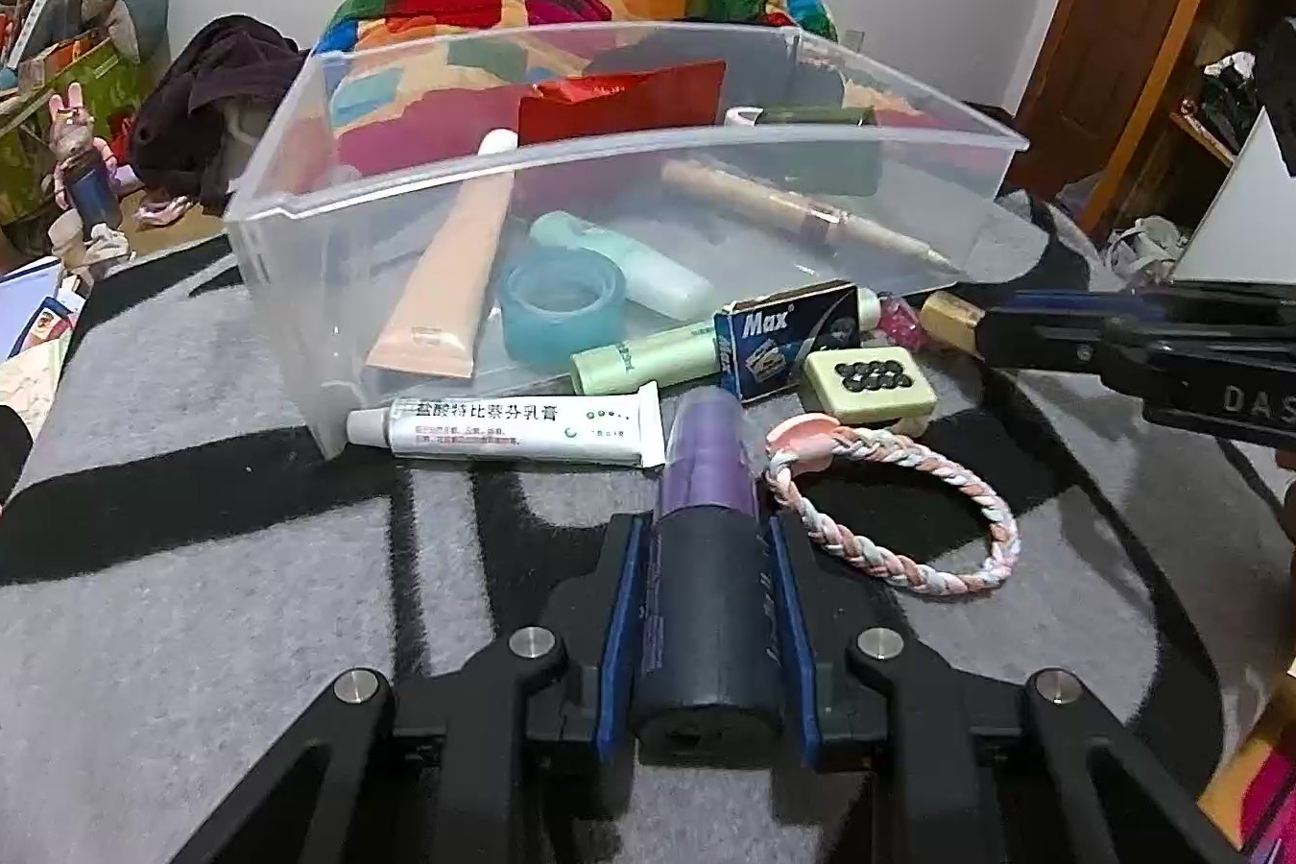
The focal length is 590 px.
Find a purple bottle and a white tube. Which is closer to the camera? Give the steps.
Purple bottle: pixel (710, 684), depth: about 8.1 cm
White tube: pixel (514, 427), depth: about 14.2 cm
Comparison: 8.1 < 14.2
Closer: purple bottle
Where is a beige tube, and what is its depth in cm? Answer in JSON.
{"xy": [428, 332], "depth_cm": 13.6}
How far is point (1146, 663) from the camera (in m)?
0.116
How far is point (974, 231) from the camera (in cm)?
22.0
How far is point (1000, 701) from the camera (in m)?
0.067
